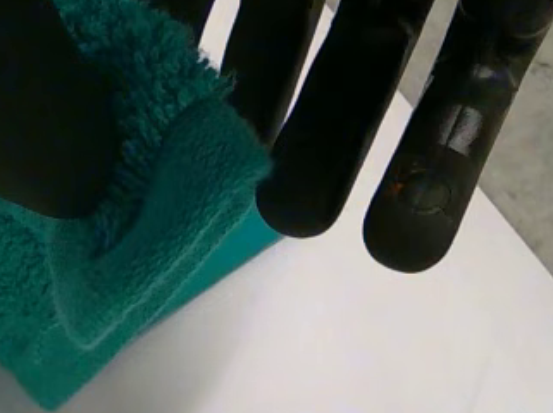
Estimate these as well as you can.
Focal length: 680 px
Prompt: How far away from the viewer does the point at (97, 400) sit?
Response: 22.2 centimeters

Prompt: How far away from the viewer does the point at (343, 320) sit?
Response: 35.9 centimeters

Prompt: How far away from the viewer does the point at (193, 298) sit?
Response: 28.7 centimeters

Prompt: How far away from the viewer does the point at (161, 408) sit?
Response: 24.0 centimeters

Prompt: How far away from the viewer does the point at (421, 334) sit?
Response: 41.1 centimeters

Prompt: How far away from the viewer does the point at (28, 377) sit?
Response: 20.2 centimeters

